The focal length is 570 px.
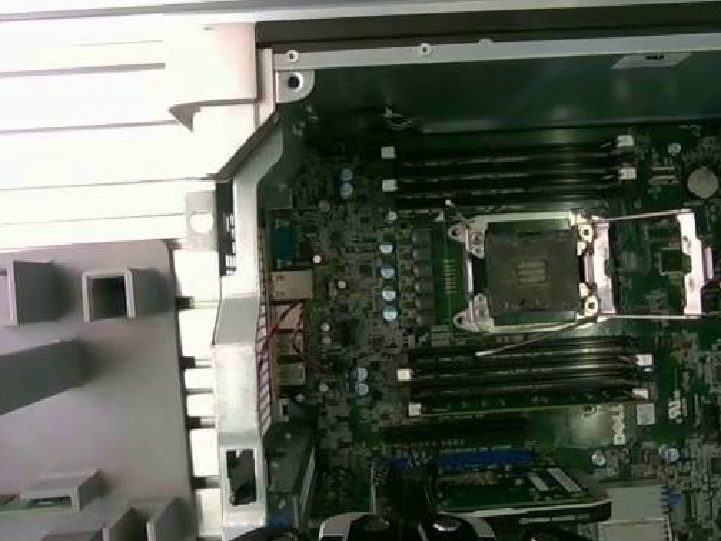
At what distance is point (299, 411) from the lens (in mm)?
357

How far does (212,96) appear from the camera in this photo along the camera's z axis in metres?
0.209

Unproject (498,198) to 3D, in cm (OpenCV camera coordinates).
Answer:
(8.8, -4.6, 35.8)

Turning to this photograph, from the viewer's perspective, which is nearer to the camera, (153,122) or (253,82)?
(253,82)

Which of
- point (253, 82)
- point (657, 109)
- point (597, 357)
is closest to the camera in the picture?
point (253, 82)

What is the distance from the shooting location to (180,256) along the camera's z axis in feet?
1.244

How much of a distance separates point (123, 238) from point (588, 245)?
30.3cm

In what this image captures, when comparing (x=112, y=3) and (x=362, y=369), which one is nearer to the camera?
(x=362, y=369)

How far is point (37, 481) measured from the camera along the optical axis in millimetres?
370

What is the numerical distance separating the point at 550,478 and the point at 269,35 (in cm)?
27.0

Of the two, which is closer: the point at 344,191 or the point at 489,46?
the point at 489,46

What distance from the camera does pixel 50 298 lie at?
14.46 inches

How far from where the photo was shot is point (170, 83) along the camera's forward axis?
21.2 centimetres

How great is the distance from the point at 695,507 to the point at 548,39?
31.6 centimetres

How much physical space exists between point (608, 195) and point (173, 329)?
295 mm

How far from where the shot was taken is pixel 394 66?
0.214 m

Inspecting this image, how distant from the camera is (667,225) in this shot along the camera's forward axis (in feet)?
1.185

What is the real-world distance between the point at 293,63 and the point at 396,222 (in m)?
0.163

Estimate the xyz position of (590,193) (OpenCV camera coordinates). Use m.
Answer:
(0.146, -0.049, 0.358)

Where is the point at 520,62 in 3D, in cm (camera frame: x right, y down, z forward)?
(6.2, -8.0, 21.6)

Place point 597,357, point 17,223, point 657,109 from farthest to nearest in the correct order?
point 17,223
point 597,357
point 657,109

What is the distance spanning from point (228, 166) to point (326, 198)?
147mm

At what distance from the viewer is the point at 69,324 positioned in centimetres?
37.3
